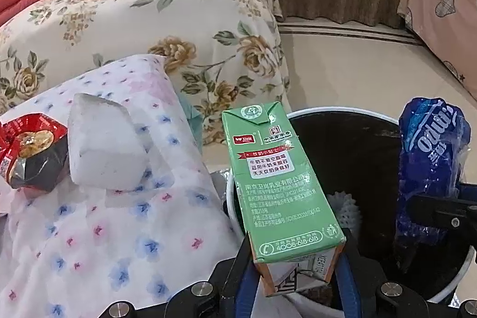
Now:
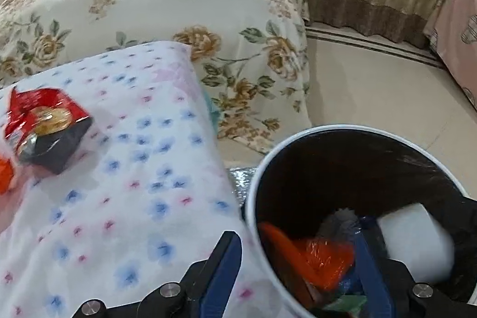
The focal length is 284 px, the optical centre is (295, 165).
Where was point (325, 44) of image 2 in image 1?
[301, 37]
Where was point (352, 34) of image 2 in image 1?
[326, 24]
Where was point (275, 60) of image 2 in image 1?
[251, 59]
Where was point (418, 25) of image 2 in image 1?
[391, 5]
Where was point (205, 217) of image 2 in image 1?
[185, 210]
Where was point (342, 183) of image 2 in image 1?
[325, 166]
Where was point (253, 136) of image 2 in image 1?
hidden
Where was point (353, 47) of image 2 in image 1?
[329, 37]
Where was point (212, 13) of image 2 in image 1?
[183, 22]
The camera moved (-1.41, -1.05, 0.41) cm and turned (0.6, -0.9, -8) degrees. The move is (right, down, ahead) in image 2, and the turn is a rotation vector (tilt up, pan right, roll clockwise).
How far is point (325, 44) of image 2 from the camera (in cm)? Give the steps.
In image 1: (301, 37)
Lens distortion: too large to triangulate
Depth ≈ 157.1 cm
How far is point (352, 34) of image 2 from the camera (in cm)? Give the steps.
In image 1: (326, 24)
Lens distortion: too large to triangulate
Depth ≈ 177.7 cm
